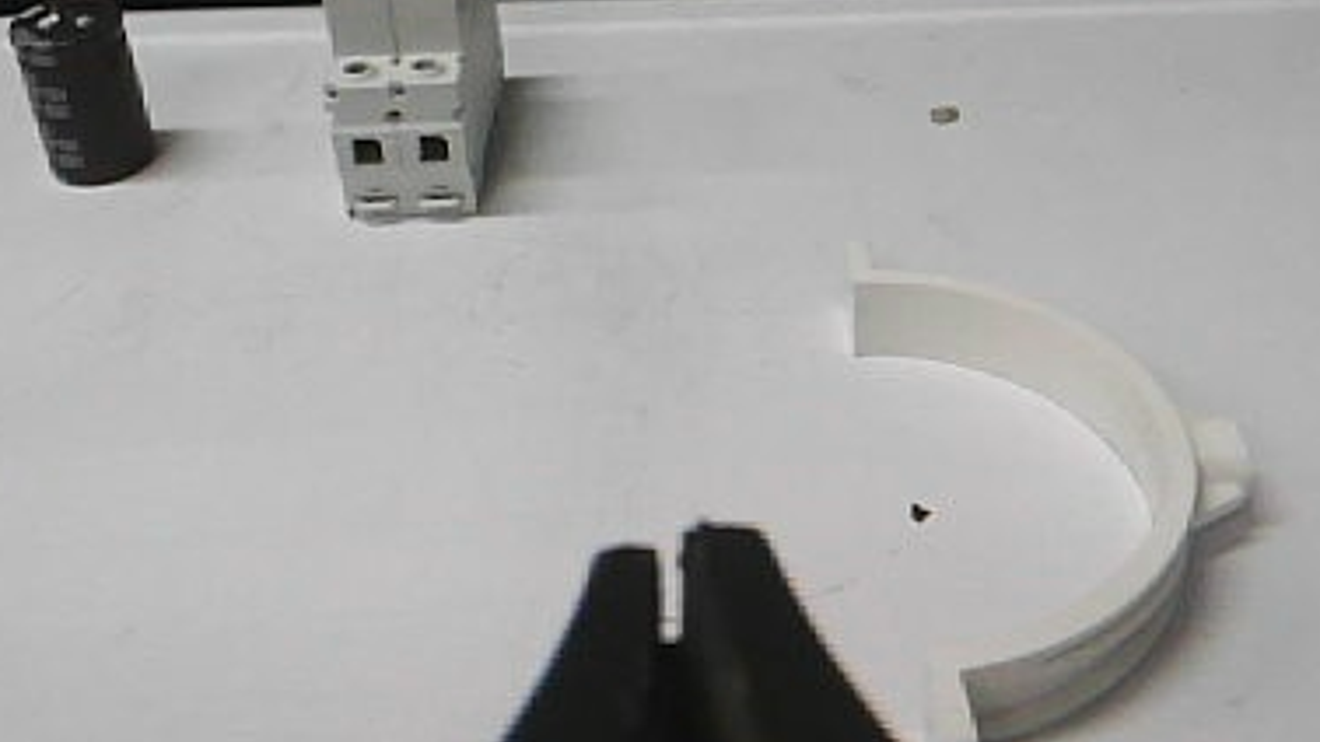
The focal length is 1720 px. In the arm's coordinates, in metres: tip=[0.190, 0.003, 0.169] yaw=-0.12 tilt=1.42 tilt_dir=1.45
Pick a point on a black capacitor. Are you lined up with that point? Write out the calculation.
Black capacitor: pixel (71, 47)
Where the gripper would land if it went straight down: below the image
Offset right in the image ≈ -0.168 m
Offset up in the image ≈ 0.341 m
Image right, in the arm's axes = (cos(yaw), sin(yaw)) = (cos(-0.12), sin(-0.12)) = (0.993, -0.120)
Image up, in the arm's axes = (-sin(yaw), cos(yaw)) = (0.120, 0.993)
Move = offset right × image right + offset up × image up = -0.168 × (0.993, -0.120) + 0.341 × (0.120, 0.993) = (-0.126, 0.359) m
New position = tip + move = (0.190, 0.003) + (-0.126, 0.359) = (0.064, 0.362) m
Length of the move = √((-0.126)² + 0.359²) = 0.380 m
Lined up (within 0.02 m)? 0.380 ≥ 0.02, so no
